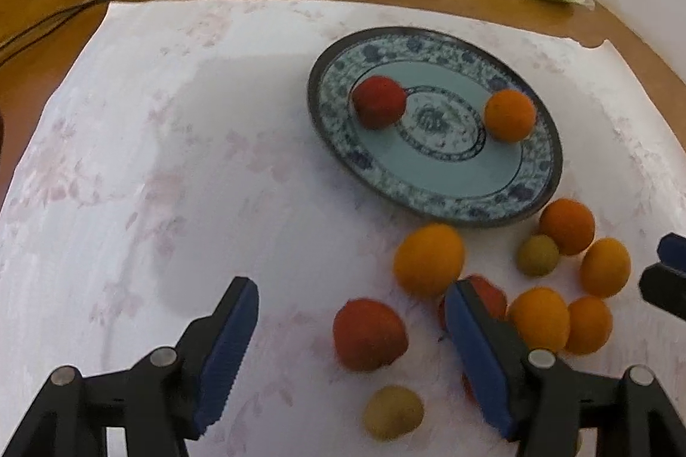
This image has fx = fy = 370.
How wide do my fingers need to spread to hold the red fruit @ 380,101? In cm, please. Write numbers in words. Three centimetres
Which is nearer to us in this shot, the red fruit @ 380,101 or the small round fruit @ 591,320? The small round fruit
